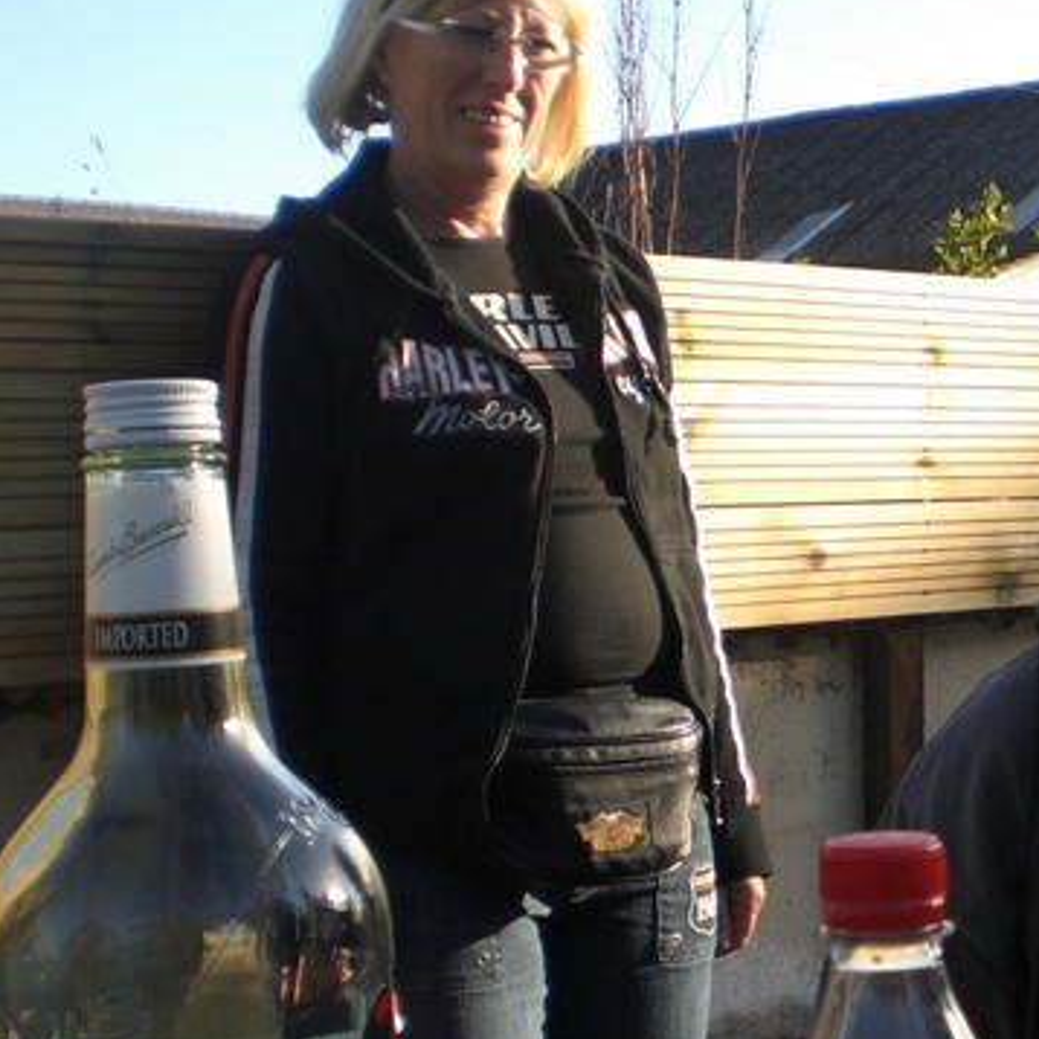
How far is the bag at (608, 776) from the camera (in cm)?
209.0
